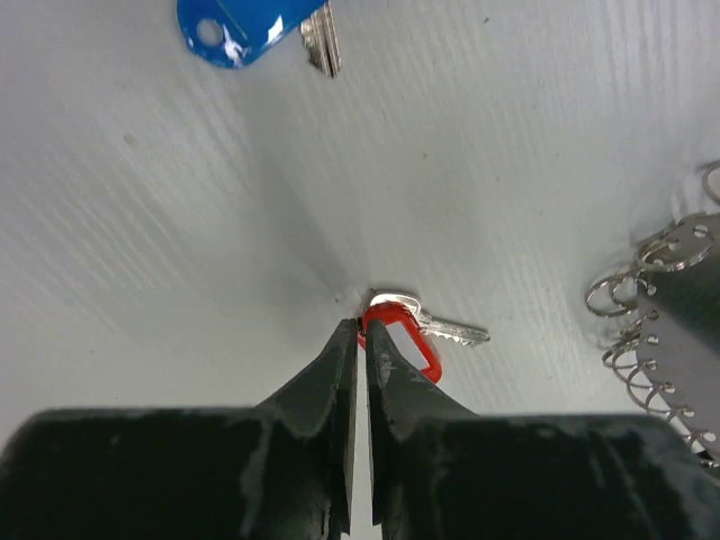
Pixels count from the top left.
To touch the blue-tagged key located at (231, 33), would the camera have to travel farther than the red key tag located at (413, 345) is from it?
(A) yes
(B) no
(B) no

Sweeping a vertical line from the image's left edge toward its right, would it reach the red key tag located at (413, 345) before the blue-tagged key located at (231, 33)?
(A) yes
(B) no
(B) no

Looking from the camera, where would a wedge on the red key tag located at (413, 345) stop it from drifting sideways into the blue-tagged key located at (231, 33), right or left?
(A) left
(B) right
(A) left

